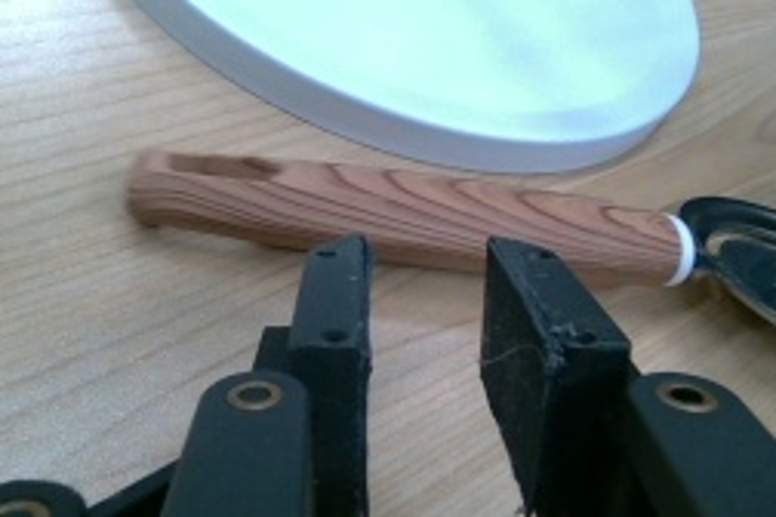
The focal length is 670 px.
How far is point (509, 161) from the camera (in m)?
0.170
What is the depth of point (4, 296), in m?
0.117
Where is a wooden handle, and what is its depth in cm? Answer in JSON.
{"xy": [401, 207], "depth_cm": 12.6}
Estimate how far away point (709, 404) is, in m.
0.070
